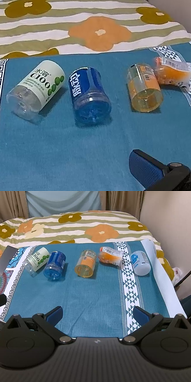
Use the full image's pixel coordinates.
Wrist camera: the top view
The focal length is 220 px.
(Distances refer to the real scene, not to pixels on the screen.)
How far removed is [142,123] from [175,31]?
27.99 inches

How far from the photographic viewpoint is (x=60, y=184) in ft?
0.98

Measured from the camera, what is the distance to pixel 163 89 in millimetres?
461

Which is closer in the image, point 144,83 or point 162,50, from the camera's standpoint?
point 144,83

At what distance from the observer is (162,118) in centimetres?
40.3

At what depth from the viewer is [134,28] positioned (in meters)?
1.00

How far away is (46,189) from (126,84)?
272 millimetres

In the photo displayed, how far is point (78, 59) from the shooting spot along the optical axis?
0.52 meters

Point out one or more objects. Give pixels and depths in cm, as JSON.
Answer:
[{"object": "desk", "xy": [64, 148], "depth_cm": 34.3}, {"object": "bed", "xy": [18, 24], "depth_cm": 96.8}]

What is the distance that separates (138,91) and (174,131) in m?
0.10

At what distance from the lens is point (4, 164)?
0.31 meters

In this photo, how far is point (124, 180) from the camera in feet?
1.02

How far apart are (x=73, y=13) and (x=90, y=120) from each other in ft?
2.76

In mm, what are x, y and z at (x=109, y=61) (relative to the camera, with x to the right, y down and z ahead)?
(35, -81, 515)

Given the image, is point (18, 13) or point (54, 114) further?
point (18, 13)

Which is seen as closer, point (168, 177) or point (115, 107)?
point (168, 177)

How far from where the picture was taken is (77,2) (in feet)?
3.75

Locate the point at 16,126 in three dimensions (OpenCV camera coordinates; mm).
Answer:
(-140, 56, 364)
